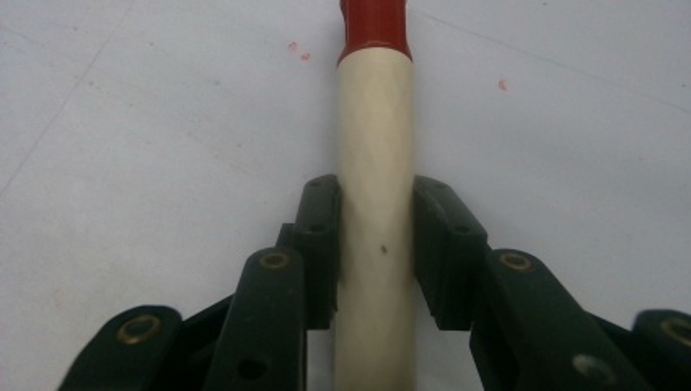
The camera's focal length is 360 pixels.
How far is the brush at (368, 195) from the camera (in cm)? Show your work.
True span ≈ 1.7 cm
Endpoints: (343, 195), (411, 195)
Apparent span = 411 - 343 = 68 px
Distance from the camera = focal length * true span / apparent span = 360 * 1.7 / 68 = 9.0 cm
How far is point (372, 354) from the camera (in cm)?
8.2
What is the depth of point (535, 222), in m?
0.115
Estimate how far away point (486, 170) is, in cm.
11.9
